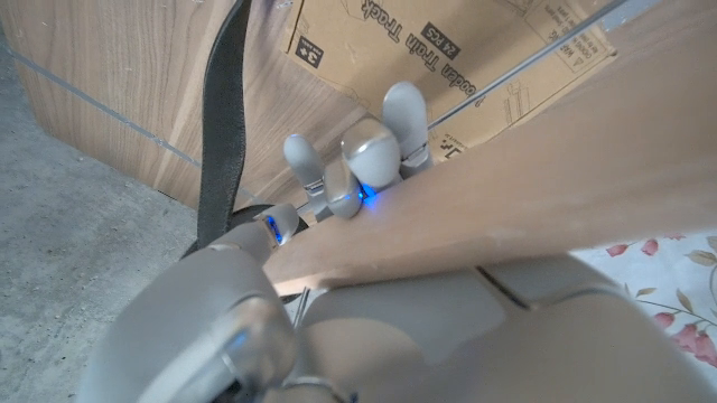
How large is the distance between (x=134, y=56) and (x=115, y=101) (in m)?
0.12

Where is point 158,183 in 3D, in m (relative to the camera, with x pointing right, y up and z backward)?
(-0.465, 0.055, -0.596)

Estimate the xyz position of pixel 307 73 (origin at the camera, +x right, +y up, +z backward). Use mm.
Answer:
(-54, 148, -298)

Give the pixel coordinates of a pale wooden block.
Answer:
(527, 190)

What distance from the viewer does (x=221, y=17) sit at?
0.27 meters

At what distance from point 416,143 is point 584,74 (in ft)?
0.53

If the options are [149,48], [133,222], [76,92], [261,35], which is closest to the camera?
[261,35]

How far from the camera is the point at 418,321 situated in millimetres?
62

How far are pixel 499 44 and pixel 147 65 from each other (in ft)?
1.37

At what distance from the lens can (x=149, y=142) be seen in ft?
1.55

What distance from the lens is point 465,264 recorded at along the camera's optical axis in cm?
6.5

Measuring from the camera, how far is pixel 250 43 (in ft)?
0.92

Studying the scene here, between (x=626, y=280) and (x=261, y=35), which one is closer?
(x=261, y=35)

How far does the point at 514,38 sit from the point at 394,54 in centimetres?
8.2

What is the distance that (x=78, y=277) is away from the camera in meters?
0.50

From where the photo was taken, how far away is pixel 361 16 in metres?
0.18

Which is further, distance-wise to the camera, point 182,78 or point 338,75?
point 182,78

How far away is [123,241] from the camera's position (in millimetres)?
565
